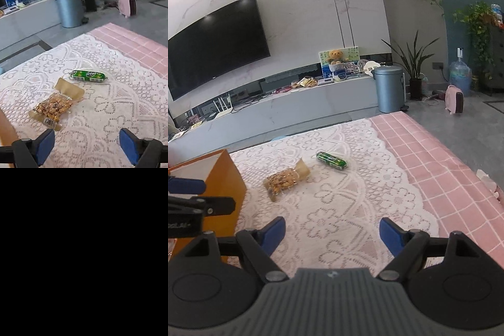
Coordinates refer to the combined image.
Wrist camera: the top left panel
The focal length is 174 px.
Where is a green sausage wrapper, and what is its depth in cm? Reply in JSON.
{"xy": [88, 75], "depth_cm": 40.2}
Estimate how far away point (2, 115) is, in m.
0.281
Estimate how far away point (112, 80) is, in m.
0.404
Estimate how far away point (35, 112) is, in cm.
34.9
